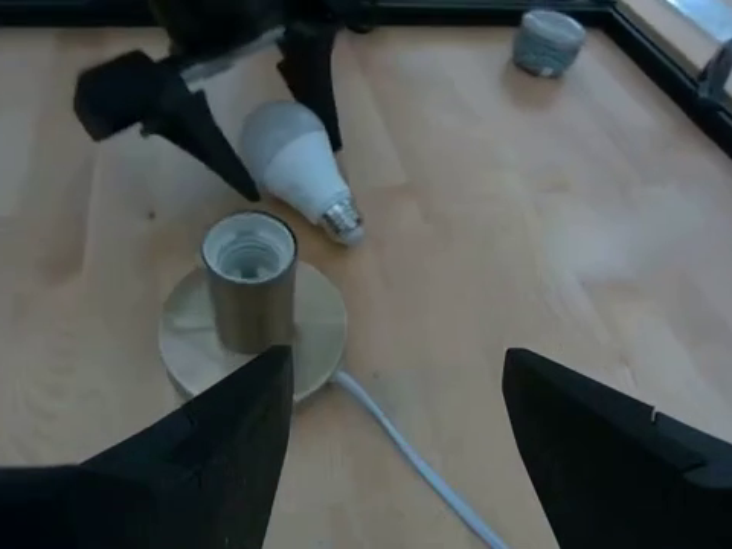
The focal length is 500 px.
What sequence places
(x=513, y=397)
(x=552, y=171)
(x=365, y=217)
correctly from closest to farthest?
(x=513, y=397), (x=365, y=217), (x=552, y=171)

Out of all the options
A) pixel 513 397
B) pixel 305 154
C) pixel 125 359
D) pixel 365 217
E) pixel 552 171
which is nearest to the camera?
pixel 513 397

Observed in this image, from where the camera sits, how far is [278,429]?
0.300 feet

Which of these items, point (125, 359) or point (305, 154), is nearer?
point (125, 359)

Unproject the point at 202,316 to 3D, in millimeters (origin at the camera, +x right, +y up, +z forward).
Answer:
(-88, -23, 263)

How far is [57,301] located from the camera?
26.9 cm

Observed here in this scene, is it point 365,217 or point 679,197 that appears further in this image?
point 679,197

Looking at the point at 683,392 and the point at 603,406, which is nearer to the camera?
the point at 603,406

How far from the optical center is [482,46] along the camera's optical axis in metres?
0.513

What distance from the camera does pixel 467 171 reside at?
38.5 cm

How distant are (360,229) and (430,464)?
0.148 meters

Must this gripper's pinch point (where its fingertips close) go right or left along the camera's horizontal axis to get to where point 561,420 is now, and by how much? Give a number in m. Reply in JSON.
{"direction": "right", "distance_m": 0.026}

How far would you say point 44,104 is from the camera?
1.210 ft

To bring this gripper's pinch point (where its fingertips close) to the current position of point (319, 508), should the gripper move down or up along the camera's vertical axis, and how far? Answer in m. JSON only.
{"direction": "down", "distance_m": 0.088}

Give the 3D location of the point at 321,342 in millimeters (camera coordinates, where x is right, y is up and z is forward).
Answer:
(-25, -37, 273)

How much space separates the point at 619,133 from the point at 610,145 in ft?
0.081

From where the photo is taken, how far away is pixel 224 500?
0.213 feet

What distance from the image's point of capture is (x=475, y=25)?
21.21 inches

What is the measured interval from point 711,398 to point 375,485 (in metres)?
0.204

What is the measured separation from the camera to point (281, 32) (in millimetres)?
296

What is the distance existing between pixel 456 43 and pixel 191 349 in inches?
16.51

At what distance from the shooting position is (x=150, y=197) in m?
0.325

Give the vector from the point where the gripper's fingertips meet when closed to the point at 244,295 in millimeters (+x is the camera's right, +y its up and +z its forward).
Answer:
(-57, 10, 95)

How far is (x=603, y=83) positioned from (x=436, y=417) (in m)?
0.409

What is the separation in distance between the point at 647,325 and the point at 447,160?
0.181 metres

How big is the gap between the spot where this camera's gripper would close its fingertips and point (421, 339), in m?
0.181

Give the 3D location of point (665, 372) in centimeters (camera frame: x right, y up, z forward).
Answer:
(17.7, -5.8, 29.7)
